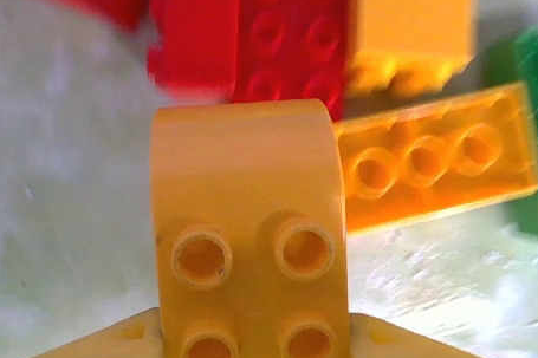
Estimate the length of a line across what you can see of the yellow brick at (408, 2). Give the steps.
Physical size ≈ 3.3 cm
Edge pixels: (351, 1), (474, 5)
Size in the image = √((474 − 351)² + (5 − 1)²) = 123 px
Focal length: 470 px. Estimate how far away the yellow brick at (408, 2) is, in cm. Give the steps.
Distance from the camera = focal length × physical size / size in the image = 470 × 3.3 / 123 = 12.6 cm
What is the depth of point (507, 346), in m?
0.159
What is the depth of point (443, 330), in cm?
15.7
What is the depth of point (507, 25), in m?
0.160
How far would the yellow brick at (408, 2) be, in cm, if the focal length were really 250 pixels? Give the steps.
Distance from the camera = focal length × physical size / size in the image = 250 × 3.3 / 123 = 6.7 cm
